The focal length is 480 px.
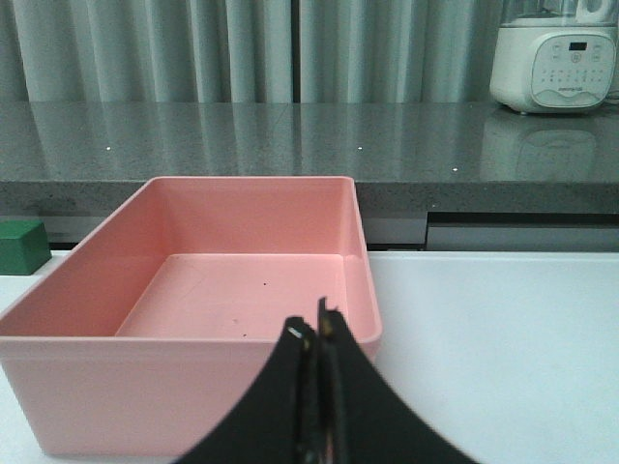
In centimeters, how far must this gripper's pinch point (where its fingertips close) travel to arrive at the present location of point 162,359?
19.6

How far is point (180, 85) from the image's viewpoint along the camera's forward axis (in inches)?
45.98

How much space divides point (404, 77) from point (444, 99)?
115 mm

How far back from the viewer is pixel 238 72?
1.132m

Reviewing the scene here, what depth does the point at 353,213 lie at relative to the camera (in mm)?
475

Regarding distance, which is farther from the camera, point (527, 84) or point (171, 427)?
point (527, 84)

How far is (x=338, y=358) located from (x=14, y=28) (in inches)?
54.56

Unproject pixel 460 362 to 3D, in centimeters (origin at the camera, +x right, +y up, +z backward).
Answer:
(13.2, -12.2, -41.1)

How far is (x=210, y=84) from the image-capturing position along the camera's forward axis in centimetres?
115.3

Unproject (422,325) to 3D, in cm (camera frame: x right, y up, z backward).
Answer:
(11.2, -10.1, -46.1)

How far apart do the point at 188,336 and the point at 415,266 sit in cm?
27.5

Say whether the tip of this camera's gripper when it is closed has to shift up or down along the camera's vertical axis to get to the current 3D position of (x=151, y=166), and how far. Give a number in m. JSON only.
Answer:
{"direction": "up", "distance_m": 0.102}

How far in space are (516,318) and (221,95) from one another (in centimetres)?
92.3

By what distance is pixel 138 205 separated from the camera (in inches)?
20.12

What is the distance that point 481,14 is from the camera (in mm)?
1063

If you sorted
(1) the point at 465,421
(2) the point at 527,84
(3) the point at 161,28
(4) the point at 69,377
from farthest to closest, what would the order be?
(3) the point at 161,28
(2) the point at 527,84
(1) the point at 465,421
(4) the point at 69,377

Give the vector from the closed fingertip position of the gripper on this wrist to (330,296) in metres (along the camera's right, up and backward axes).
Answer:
(0.022, -0.048, -0.387)

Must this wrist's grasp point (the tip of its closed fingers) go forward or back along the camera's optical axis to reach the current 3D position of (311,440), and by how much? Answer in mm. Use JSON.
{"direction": "back", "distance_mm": 28}

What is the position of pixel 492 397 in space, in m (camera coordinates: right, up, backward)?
(0.145, -0.138, -0.374)

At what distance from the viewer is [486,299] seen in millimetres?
503

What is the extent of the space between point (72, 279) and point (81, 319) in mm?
36

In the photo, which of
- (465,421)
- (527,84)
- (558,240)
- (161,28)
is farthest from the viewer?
(161,28)

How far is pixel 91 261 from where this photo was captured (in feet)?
1.350

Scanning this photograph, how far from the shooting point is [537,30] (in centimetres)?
87.0

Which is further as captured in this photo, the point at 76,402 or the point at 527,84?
the point at 527,84

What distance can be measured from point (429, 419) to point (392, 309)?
143mm

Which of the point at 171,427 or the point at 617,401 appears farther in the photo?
the point at 617,401
